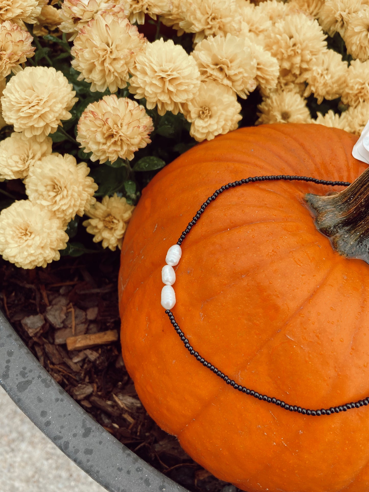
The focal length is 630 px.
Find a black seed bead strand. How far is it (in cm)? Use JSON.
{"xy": [210, 365], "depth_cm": 29.5}
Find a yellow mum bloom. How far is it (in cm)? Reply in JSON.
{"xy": [106, 51], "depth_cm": 31.5}
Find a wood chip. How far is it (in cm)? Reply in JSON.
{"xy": [91, 340], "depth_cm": 38.1}
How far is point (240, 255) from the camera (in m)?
0.297
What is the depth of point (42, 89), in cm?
31.7
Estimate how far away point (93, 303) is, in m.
0.394
